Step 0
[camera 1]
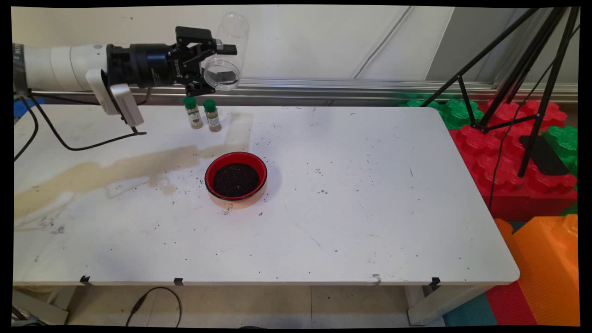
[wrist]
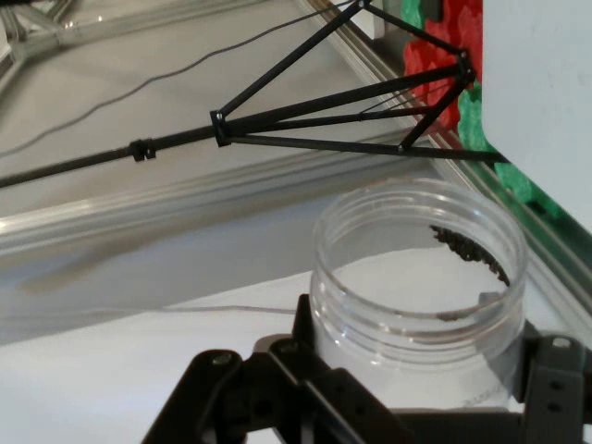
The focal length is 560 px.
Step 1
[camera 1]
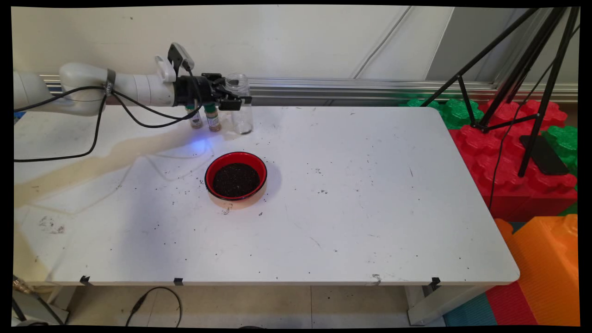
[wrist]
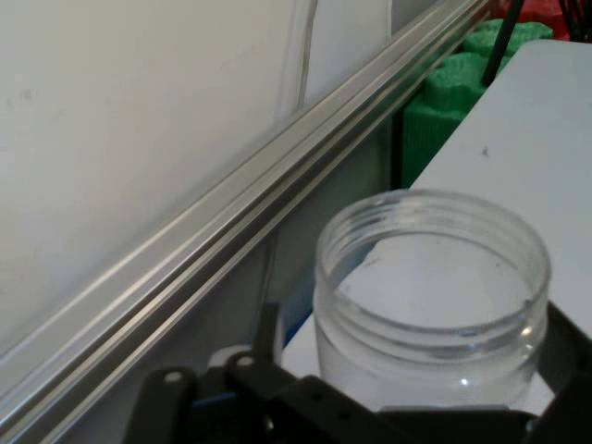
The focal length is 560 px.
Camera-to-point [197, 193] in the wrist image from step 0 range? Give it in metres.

1.12 m

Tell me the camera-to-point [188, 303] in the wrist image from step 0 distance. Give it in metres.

0.94 m

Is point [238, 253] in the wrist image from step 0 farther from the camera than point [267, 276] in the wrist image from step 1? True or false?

True

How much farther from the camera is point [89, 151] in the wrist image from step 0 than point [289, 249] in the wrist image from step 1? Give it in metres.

0.86 m

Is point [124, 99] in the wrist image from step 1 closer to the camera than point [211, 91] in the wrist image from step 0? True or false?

True

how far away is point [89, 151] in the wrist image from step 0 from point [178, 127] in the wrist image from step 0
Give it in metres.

0.26 m

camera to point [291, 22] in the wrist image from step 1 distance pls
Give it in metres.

0.62 m

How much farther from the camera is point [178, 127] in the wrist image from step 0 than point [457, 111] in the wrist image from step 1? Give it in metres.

0.88 m

